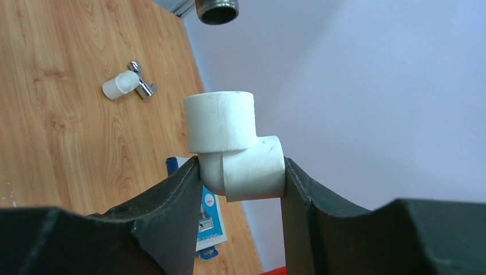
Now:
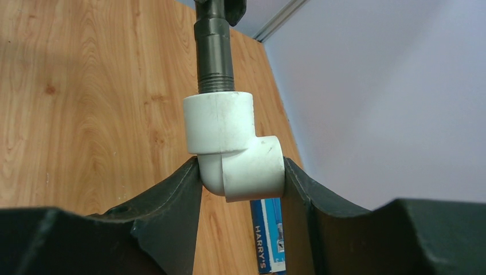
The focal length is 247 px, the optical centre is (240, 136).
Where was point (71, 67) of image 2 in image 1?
out of view
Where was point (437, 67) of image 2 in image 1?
[335, 59]
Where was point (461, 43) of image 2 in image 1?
[352, 41]
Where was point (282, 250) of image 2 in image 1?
[203, 230]
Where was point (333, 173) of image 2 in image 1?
hidden
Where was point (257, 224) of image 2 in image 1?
hidden
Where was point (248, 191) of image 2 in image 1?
moved
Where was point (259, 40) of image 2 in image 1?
[178, 14]
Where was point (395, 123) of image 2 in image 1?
[302, 107]
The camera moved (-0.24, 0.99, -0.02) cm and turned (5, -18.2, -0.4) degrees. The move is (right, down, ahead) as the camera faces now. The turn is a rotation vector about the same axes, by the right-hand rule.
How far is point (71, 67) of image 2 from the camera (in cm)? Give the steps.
Same point in image 1: out of view, so can't triangulate
Depth by eye ≈ 38.5 cm
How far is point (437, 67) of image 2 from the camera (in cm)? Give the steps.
Same point in image 1: (335, 59)
Lens distortion: small
With the camera's turn undone = (335, 59) rotated by (-5, 18.2, 0.4) degrees = (438, 70)
Shift in y = 70 - 67 = 3 px, too small to triangulate
Depth by eye ≈ 52.9 cm
